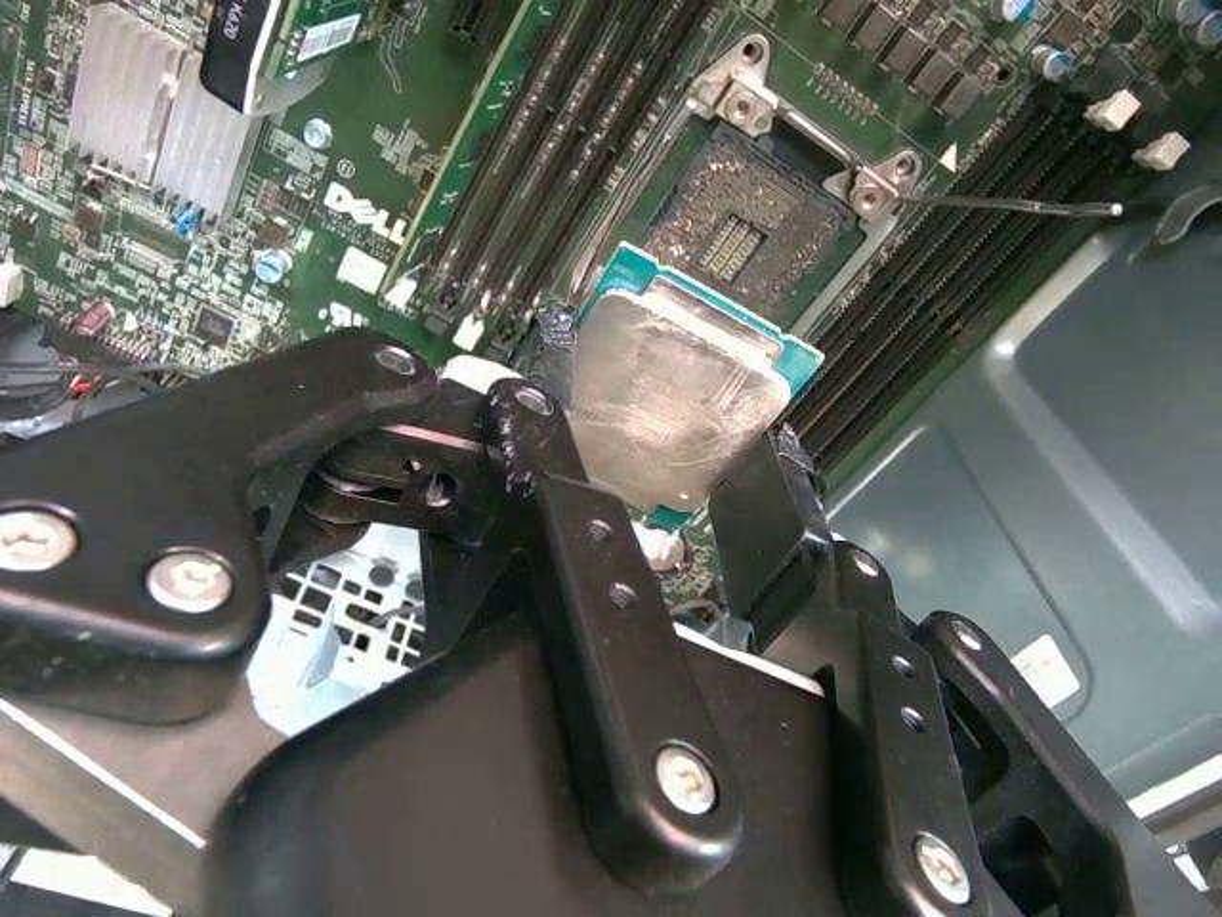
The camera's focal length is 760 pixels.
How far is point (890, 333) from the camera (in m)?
0.25
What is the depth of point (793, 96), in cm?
20.8
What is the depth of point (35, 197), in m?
0.23
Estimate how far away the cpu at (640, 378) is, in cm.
15.0
